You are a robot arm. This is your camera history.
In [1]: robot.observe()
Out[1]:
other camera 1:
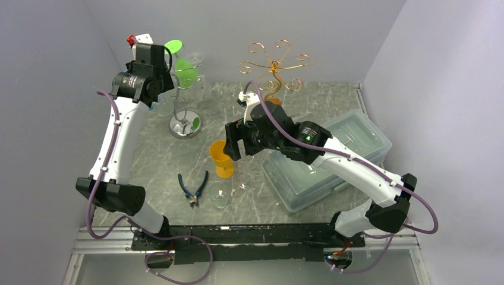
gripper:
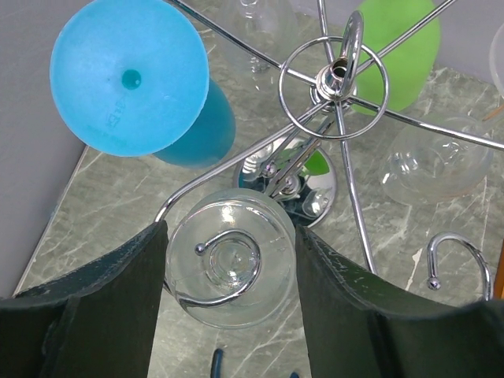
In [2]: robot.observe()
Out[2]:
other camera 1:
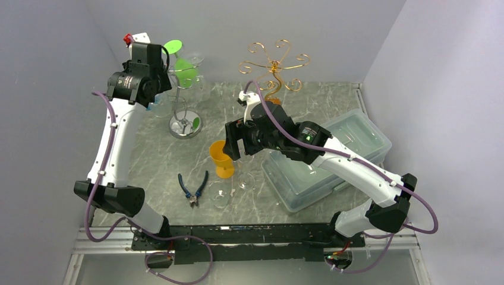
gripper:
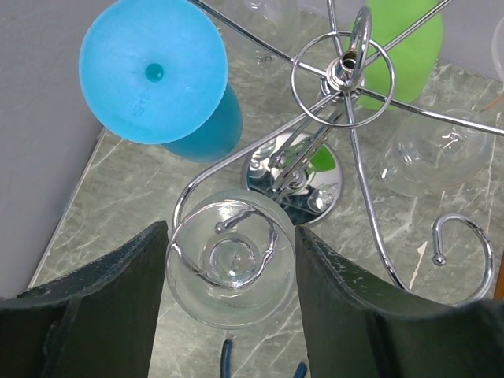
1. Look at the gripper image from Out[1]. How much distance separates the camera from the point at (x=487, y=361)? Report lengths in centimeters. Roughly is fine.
4
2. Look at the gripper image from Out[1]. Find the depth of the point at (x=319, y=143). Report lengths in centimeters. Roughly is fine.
33
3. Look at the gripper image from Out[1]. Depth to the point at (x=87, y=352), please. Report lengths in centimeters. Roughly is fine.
7
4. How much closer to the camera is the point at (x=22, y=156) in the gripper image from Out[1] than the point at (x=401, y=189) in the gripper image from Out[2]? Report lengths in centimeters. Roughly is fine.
7
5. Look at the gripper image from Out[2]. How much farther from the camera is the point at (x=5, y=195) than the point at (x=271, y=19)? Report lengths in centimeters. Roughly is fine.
14
